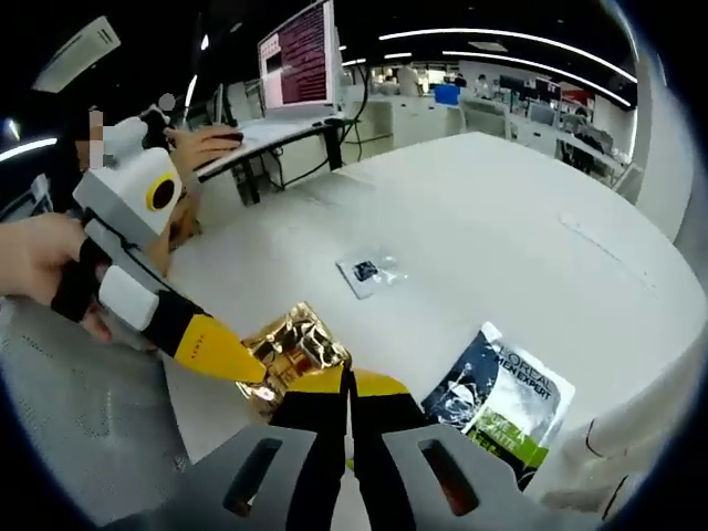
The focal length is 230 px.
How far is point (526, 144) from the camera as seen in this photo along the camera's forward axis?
4.714ft

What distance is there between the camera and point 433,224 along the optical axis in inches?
11.95

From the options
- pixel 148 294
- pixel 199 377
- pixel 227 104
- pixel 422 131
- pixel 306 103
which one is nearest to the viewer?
pixel 148 294

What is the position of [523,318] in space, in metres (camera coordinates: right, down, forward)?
(0.169, 0.050, 0.178)

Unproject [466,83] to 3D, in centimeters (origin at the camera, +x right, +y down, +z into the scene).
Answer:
(256.3, -404.1, 349.5)

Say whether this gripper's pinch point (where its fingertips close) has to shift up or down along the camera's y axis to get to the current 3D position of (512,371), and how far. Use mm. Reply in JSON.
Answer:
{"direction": "down", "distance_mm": 29}

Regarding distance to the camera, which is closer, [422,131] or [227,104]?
[227,104]

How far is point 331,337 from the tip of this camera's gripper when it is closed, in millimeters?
28

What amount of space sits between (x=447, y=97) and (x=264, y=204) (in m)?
2.594

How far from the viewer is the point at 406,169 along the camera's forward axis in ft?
1.506

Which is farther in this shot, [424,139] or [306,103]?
[424,139]

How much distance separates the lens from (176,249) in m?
0.346

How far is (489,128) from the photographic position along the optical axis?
135.8cm

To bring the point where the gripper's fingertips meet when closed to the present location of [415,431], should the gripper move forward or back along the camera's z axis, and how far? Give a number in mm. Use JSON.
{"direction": "back", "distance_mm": 73}

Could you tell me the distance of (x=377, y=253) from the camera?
0.271 metres

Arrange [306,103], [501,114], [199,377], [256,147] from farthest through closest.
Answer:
[501,114], [306,103], [256,147], [199,377]

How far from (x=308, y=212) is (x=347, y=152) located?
3115 mm

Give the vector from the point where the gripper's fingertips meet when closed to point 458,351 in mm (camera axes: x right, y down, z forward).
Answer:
(78, 14, 42)

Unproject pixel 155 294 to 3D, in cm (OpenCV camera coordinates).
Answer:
(-9.1, 1.3, 8.2)

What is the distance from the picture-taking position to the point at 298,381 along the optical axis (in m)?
0.090

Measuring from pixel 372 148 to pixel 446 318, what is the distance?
11.114ft

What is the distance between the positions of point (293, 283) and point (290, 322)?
122 millimetres

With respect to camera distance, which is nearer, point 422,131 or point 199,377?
point 199,377

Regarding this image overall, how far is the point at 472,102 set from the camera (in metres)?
1.344

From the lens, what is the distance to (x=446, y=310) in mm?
202

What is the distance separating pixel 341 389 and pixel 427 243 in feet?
0.741

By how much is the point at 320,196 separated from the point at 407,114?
2.544m
